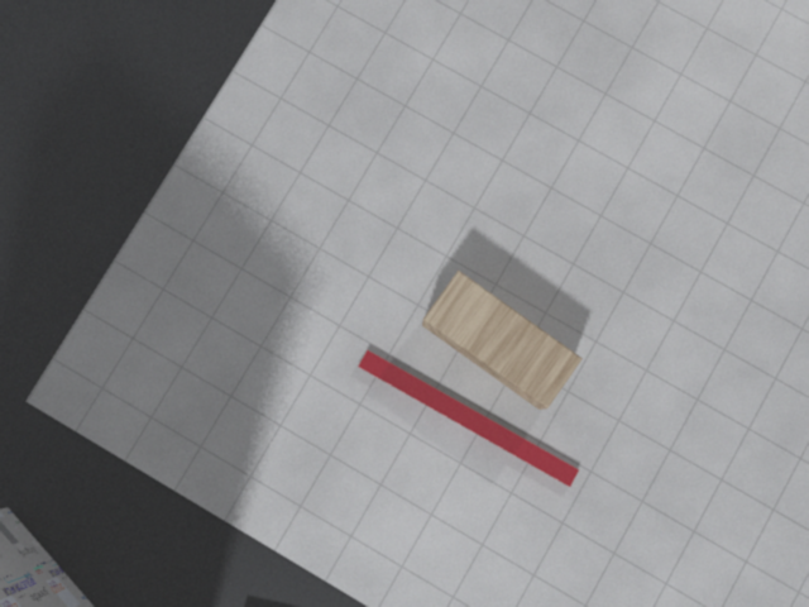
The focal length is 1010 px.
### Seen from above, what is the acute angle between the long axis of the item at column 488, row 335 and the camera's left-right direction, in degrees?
36°

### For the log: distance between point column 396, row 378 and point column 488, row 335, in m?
0.05 metres

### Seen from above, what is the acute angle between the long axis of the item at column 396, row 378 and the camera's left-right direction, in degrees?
30°

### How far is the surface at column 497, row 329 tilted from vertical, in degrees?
90°

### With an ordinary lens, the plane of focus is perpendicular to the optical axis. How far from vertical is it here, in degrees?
83°

